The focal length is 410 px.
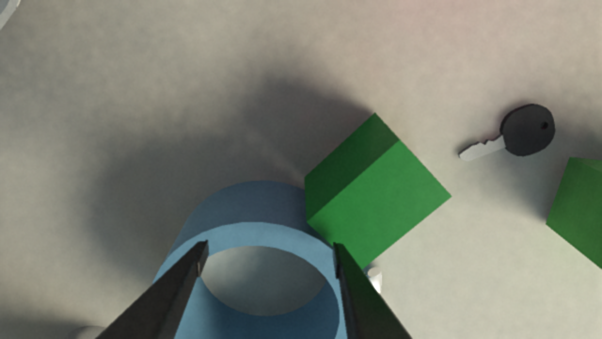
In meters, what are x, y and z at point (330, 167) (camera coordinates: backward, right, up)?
(-0.194, 0.014, 0.001)

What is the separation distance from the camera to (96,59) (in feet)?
0.635

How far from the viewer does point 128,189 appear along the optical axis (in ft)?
0.709

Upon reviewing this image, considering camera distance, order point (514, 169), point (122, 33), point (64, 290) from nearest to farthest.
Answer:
point (122, 33) < point (514, 169) < point (64, 290)

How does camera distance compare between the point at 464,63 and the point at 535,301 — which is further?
the point at 535,301

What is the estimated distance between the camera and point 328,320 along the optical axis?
20.8cm

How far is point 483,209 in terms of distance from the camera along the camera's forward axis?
22.3cm

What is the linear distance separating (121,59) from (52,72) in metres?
0.034

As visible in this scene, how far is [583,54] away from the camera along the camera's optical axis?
19.5 cm

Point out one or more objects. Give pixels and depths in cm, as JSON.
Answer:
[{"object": "block", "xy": [370, 192], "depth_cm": 16.2}, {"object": "key", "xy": [517, 134], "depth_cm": 20.5}]

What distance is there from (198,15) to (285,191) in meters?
0.092

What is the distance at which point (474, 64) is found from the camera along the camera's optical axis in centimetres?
19.6

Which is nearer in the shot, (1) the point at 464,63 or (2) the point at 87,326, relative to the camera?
(1) the point at 464,63

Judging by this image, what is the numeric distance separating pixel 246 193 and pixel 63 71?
105mm

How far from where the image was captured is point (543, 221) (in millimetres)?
225

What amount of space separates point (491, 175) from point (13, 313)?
0.932 feet

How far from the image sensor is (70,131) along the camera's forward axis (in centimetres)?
20.5

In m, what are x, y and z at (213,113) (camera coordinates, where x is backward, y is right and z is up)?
(-0.203, -0.043, 0.028)
